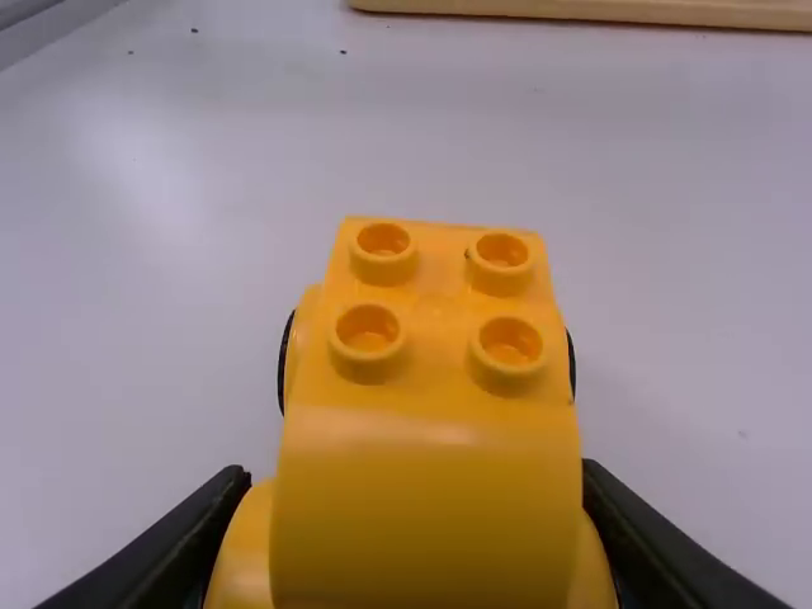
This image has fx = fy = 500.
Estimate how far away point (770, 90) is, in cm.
24.8
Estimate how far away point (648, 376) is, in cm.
12.6
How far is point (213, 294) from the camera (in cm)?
14.8
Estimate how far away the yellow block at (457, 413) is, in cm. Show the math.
Physical size ~ 3.4 cm
Edges: (287, 413), (574, 413)
Size in the image = 574 - 287 = 287 px
Distance = focal length * physical size / size in the image = 500 * 3.4 / 287 = 5.9 cm
